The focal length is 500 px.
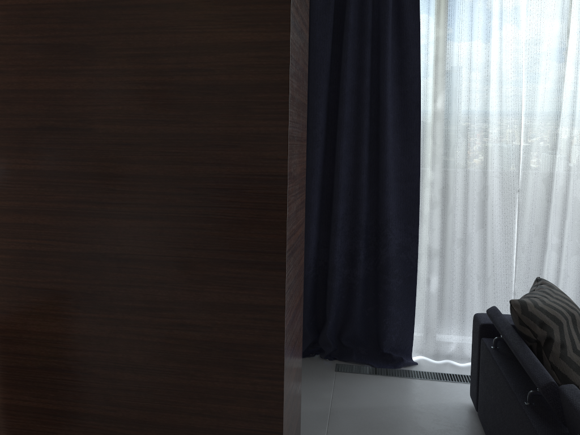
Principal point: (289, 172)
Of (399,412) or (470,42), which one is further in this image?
(470,42)

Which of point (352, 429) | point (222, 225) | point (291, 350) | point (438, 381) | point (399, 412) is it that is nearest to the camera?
point (222, 225)

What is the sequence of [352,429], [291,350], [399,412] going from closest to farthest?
[291,350], [352,429], [399,412]

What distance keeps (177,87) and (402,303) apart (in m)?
2.20

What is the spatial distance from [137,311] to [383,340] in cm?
196

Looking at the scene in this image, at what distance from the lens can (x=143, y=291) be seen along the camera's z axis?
1.67 metres

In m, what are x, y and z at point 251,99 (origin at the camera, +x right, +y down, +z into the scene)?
(-0.12, -0.23, 1.58)

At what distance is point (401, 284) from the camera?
3.17m

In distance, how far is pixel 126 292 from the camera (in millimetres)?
1683

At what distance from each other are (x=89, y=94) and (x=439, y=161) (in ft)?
7.18

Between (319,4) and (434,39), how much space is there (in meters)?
0.75

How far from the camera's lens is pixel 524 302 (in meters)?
2.11

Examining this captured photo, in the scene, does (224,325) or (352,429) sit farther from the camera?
(352,429)

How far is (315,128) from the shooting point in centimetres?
314

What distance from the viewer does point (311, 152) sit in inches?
124

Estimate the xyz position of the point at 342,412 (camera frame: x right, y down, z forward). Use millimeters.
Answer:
(272, 1243, 2594)

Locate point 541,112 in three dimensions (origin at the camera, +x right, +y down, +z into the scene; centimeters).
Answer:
(155, -37, 308)

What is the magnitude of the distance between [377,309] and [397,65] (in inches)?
61.1

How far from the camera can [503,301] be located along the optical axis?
3.14 meters

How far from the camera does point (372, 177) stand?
3.20 meters

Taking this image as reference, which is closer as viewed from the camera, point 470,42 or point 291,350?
point 291,350

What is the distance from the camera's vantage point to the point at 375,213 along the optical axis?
3.21 m

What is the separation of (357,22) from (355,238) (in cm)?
136
